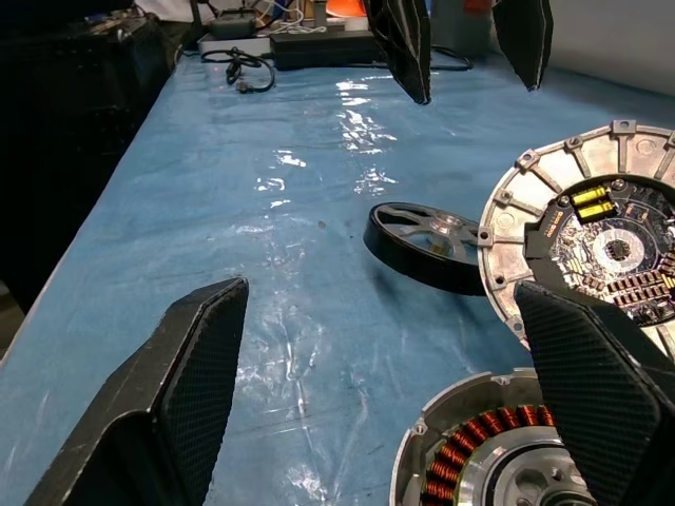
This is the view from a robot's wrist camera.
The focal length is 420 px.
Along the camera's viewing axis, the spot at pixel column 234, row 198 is 0.330m out.
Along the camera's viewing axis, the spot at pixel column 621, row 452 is 0.065m out.
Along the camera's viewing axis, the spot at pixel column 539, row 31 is 0.201m out.
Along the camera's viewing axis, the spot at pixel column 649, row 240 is 0.139m out.
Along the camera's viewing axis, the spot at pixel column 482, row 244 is 0.150m out.
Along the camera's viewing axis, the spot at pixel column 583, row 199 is 0.147m out.
